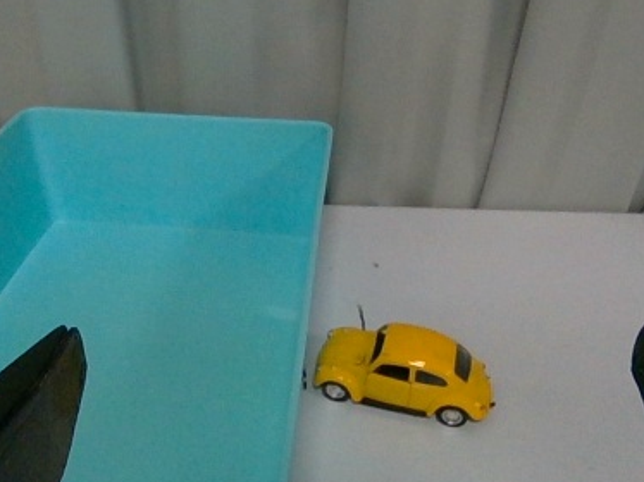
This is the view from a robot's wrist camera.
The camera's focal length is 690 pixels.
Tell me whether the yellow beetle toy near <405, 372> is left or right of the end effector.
right

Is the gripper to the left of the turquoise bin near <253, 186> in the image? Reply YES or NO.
NO

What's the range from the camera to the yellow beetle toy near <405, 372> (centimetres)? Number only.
40

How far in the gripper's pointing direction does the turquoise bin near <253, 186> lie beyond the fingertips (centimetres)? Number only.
39

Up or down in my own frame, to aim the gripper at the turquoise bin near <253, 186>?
down

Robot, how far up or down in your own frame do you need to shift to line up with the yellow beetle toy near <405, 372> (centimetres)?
22 down

